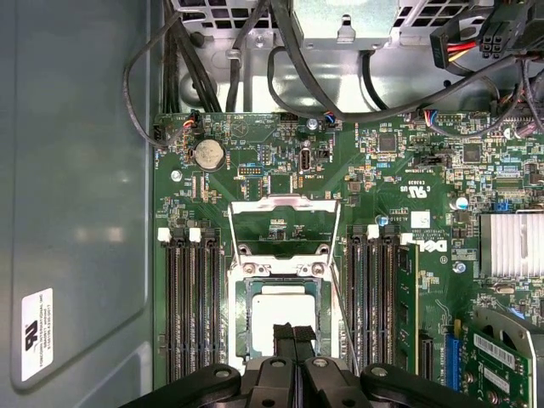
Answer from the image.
Input: So how far away from us is the spot at (461, 297) in this picture? In centimeters, please.
Output: about 22.9 centimetres
Input: how far away is the cpu near (276, 308) from the camera in this shot
In centimeters, please.
Output: about 22.3 centimetres
Input: Say the depth of the spot at (492, 260). In centimeters, please.
Output: about 21.7 centimetres
Input: The spot at (410, 25) or the spot at (78, 257): which one is farther away from the camera?
Output: the spot at (410, 25)
Input: the depth at the spot at (335, 244)? In centimeters, please.
Output: about 23.1 centimetres
Input: Q: distance between the cpu near (276, 308) and the spot at (78, 257)? In centimeters, please.
Output: about 12.4 centimetres
